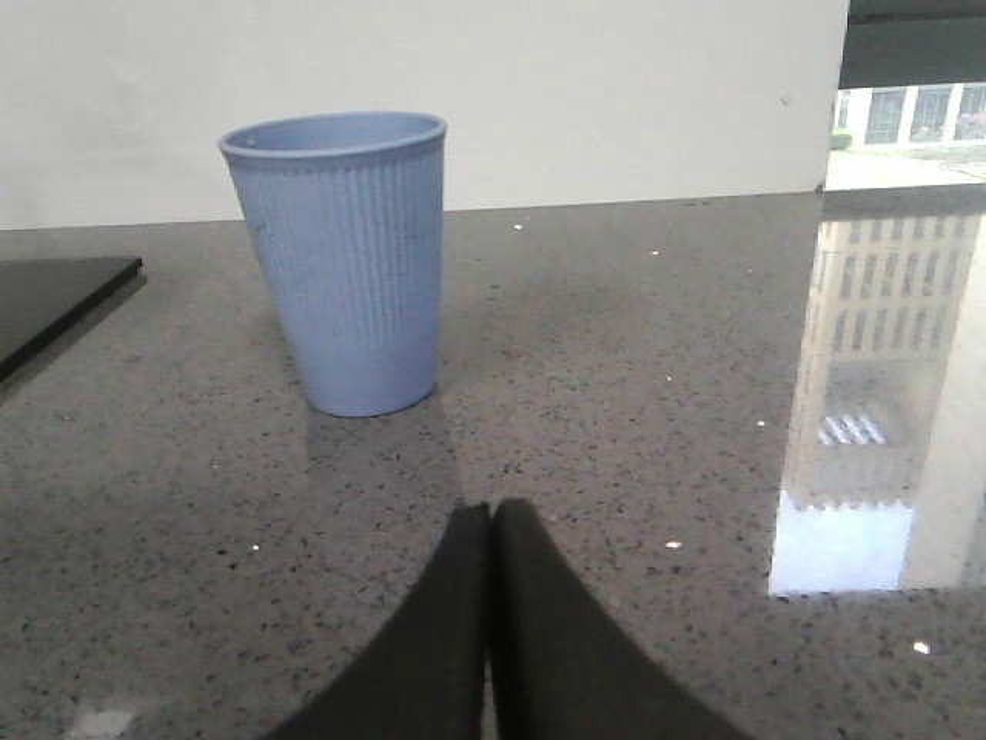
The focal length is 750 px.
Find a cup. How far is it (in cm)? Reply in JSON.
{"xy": [345, 256], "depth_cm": 26.1}
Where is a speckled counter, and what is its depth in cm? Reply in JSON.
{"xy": [878, 477], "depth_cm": 25.1}
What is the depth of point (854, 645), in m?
0.190
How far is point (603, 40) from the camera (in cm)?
51.4
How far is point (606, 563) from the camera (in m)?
0.220
